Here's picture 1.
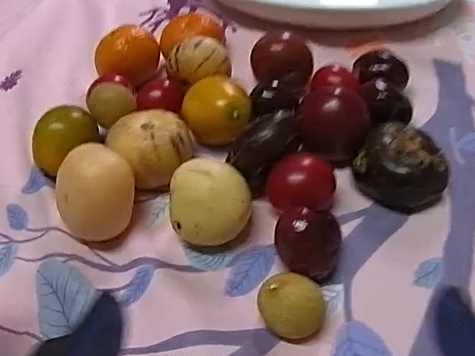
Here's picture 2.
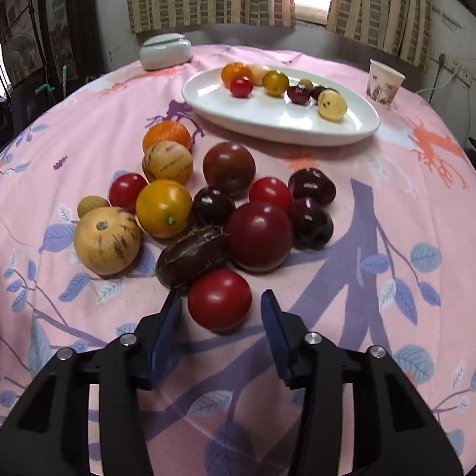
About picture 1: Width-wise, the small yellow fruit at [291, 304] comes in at 28 millimetres.
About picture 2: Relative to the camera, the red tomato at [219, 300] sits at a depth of 102 millimetres.
